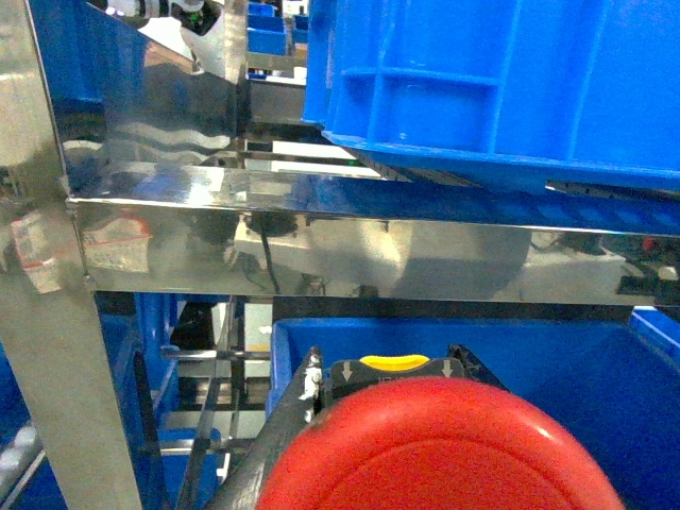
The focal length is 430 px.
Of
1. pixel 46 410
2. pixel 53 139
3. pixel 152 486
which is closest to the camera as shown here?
pixel 53 139

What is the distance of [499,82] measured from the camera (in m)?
0.138

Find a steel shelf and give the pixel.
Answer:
(320, 224)

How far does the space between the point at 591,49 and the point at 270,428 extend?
0.492ft

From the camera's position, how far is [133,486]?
0.210m

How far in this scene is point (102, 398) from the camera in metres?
0.177

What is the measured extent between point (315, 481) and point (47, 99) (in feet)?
0.413

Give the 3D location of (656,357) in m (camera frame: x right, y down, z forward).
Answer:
(0.380, 0.115, 0.529)

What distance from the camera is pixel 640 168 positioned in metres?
0.154

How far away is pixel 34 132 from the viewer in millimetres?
125

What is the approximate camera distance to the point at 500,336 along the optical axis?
55.6cm

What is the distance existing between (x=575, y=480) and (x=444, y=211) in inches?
3.89

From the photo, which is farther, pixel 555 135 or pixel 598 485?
pixel 555 135

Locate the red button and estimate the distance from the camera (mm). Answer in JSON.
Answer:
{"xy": [440, 447], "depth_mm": 68}

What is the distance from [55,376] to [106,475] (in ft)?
0.218

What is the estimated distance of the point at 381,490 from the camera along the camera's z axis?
0.209 feet

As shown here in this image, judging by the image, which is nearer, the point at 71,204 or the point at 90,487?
the point at 71,204

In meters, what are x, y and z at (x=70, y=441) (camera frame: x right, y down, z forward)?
(-0.122, 0.077, 0.187)

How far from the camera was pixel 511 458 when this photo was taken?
0.067 metres
